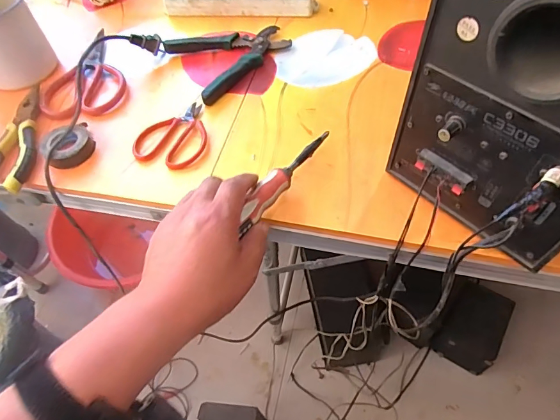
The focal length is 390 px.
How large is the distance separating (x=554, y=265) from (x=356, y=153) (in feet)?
0.705

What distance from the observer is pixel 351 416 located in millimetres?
756

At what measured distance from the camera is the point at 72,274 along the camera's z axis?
0.918 m

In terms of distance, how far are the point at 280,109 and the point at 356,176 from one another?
13.3cm

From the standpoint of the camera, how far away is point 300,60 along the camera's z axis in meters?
0.529

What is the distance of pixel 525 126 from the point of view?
26.8cm

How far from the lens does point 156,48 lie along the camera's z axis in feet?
1.756

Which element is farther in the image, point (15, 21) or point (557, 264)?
point (15, 21)

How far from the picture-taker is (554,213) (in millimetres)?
289

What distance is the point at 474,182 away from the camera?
329mm

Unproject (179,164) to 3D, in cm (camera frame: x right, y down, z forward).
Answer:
(-11.2, -5.1, 43.0)

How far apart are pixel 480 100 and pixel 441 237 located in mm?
137

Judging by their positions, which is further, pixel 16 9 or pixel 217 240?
pixel 16 9

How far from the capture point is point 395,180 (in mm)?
403

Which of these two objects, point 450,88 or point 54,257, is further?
point 54,257

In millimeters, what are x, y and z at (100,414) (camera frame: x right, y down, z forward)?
(-108, 124, 234)

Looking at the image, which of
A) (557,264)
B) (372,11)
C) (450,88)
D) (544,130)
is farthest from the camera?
(372,11)

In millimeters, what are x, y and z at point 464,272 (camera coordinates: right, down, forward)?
(186, 63, 390)

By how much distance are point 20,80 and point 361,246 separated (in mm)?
500

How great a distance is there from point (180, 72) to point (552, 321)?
35.20 inches

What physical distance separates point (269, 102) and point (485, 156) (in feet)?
0.865

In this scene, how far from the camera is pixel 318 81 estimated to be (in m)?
0.506

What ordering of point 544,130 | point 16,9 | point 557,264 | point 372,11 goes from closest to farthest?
point 544,130 → point 557,264 → point 16,9 → point 372,11
